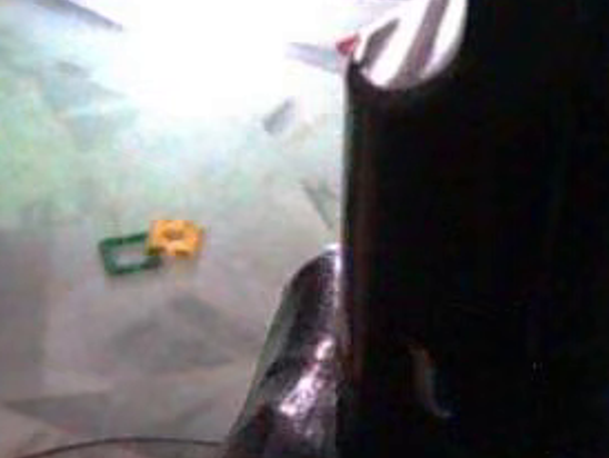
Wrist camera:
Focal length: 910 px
**Question:** At what distance from the camera does pixel (163, 314) appear?
**Answer:** 115.9 centimetres

**Question:** Of pixel (201, 334) and pixel (74, 156), which lies nearer to the camera?
**Answer:** Pixel (201, 334)

**Question:** Tell me how far it is between pixel (214, 205) and pixel (21, 396).
**Answer:** 40.5 centimetres

**Question:** When you look at this picture and think about how far things are from the camera, which would you say is nearer, pixel (587, 10) or pixel (214, 205)?
**Answer:** Pixel (587, 10)

